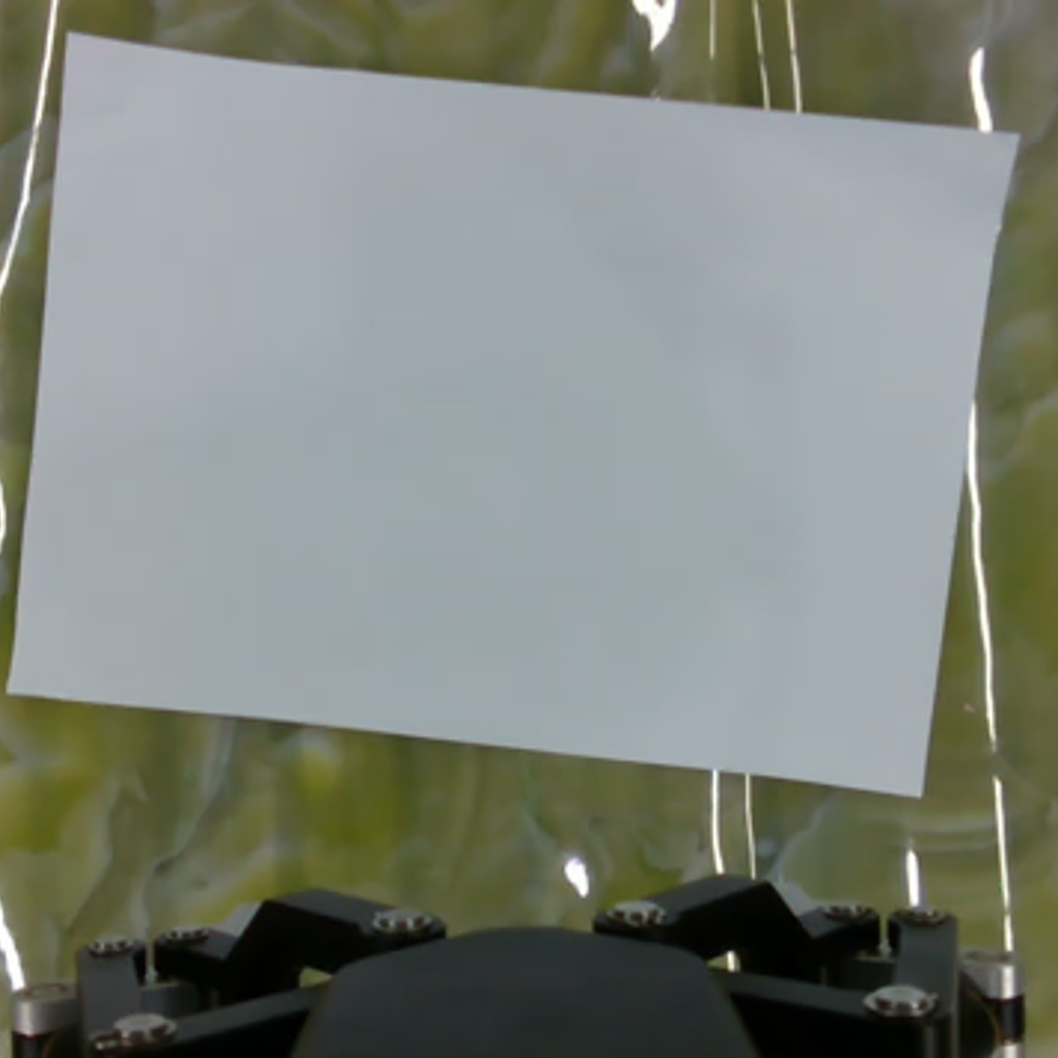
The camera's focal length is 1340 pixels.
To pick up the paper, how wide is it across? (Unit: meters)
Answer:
about 0.213 meters
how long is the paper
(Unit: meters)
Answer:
about 0.302 meters
